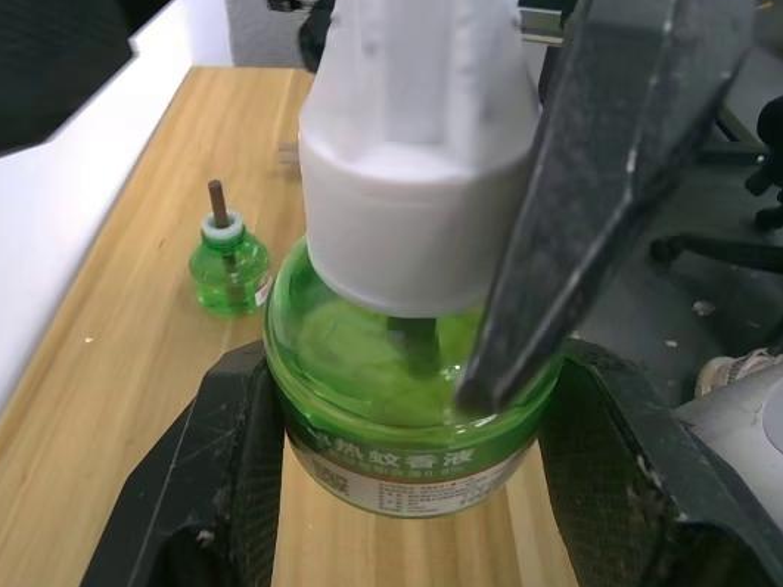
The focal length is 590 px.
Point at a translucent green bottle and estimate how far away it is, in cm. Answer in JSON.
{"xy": [379, 432], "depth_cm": 7.0}
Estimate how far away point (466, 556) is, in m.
0.28
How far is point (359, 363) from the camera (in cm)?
7.0
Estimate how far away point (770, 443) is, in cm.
23.0
